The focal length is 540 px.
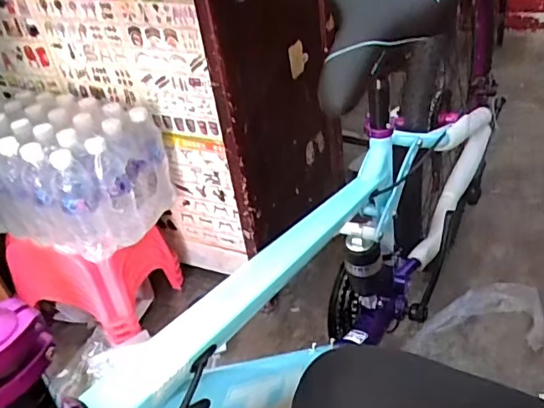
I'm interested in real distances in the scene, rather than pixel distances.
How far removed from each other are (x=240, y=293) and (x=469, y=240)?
3.084 feet

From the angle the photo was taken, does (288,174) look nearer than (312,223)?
No

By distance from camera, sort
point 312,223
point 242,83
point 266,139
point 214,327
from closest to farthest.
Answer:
point 214,327, point 312,223, point 242,83, point 266,139

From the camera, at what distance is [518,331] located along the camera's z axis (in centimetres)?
108.1

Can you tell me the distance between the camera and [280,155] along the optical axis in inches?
45.76

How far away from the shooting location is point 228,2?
0.856 m

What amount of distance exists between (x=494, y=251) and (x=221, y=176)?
0.684 metres

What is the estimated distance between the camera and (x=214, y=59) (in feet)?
2.814

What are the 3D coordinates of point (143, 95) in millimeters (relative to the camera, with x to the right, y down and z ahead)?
(-242, -208, 1060)

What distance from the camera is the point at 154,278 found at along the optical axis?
127.7cm

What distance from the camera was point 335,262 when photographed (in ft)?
3.996

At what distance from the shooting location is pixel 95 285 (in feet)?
3.515

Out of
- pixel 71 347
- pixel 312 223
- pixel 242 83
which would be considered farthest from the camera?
pixel 71 347

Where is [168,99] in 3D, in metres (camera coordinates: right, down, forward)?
(-0.192, -0.195, 1.032)

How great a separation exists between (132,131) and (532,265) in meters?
0.970

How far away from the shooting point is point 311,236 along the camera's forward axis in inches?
23.00

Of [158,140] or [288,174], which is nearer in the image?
[158,140]

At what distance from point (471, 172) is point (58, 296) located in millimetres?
863

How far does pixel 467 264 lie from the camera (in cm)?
123.7

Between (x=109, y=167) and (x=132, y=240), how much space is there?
16.2cm

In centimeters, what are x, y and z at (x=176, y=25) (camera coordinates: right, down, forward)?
(-15.9, -30.0, 92.7)

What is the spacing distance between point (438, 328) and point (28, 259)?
838 millimetres

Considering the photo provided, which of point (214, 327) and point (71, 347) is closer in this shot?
point (214, 327)
